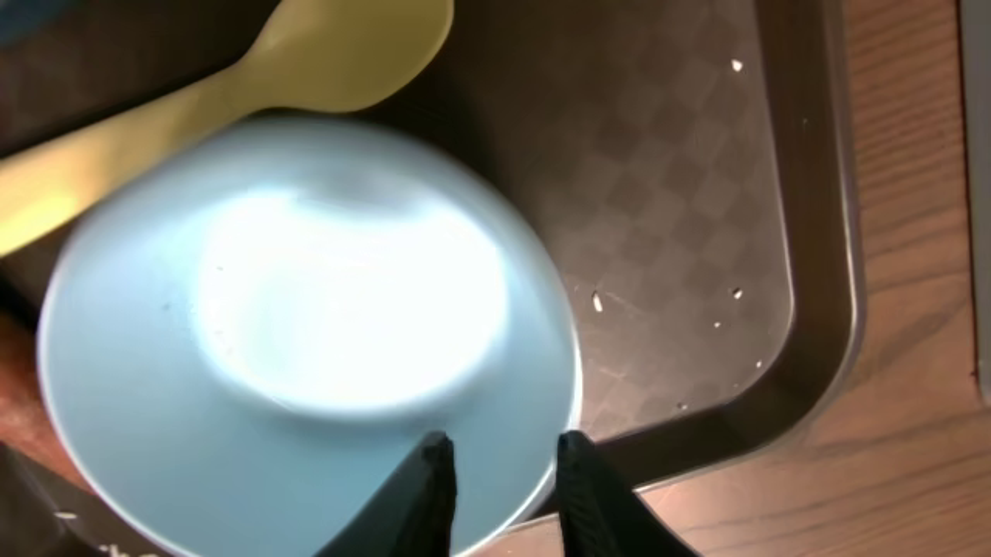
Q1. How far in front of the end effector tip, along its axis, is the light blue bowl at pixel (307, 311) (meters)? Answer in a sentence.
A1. In the pointing direction, the distance still to close between the jaws and the light blue bowl at pixel (307, 311) is 0.058 meters.

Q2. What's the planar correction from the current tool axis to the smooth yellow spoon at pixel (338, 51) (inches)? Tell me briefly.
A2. You'd move 1.6 inches left and 2.7 inches up.

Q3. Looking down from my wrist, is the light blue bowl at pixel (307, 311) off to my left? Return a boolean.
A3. True

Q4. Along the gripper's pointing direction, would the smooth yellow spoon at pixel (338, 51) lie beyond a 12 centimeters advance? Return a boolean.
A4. False

